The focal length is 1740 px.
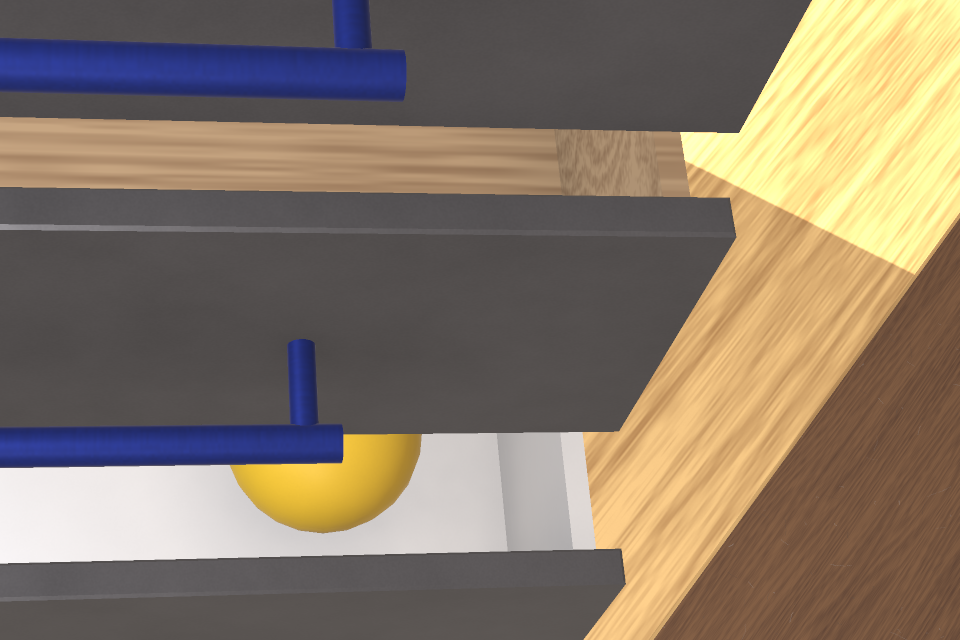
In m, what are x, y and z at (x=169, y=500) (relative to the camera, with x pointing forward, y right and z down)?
(0.682, -0.121, 0.071)

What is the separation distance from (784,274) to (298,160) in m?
0.435

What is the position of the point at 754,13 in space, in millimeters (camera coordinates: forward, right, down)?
(406, 64, -71)

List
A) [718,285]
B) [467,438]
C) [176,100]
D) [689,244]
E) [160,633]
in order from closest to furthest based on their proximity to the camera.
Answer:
[176,100] → [689,244] → [160,633] → [467,438] → [718,285]

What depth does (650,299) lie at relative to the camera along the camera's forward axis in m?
0.484

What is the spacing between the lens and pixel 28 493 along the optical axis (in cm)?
67.4

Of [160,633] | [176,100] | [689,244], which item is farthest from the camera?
[160,633]

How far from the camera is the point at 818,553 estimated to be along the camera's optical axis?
1.640m

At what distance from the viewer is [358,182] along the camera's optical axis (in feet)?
1.948

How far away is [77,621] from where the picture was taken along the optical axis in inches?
21.59

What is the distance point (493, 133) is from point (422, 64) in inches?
7.85

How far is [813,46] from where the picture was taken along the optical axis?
103.8 centimetres

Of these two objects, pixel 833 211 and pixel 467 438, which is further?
pixel 833 211

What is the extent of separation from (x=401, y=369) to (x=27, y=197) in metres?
0.131

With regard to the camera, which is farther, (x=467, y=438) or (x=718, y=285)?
(x=718, y=285)

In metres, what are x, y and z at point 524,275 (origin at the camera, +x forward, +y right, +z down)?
(0.464, 0.012, -0.012)

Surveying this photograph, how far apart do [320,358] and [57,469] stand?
0.221 m

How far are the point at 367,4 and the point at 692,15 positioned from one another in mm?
82

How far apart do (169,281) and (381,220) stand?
0.193ft

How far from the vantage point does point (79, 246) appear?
1.414 feet

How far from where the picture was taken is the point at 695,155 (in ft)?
3.242

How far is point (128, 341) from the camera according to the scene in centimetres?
48.0
